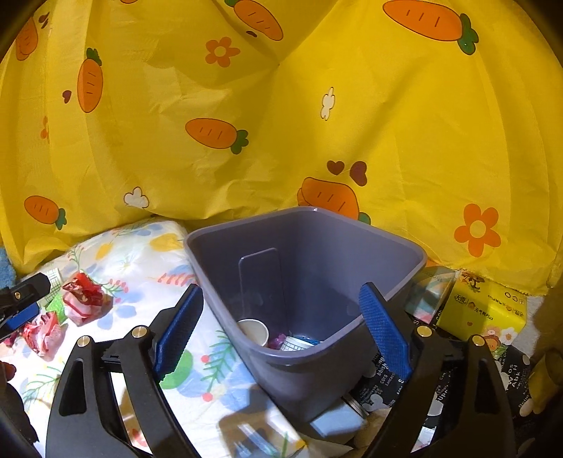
### I want to know how far the spot at pixel x=243, y=168 is from the camera. Use mm.
About 577 mm.

### Does the spot at pixel x=337, y=273 fall at a range of less than 300 mm from the camera?
No.

### The spot at pixel x=329, y=341 closer than 90 mm to the lens?
No.

### how far away is the spot at pixel x=195, y=387 from the camera in this shot
Use mm.
About 162 mm.

### If I'm looking through this camera, how far away is the spot at pixel x=118, y=127? Use mm.
About 347 mm.

### Is the spot at pixel x=106, y=229 or is the spot at pixel x=208, y=372 the farther one from the camera?
The spot at pixel x=106, y=229.

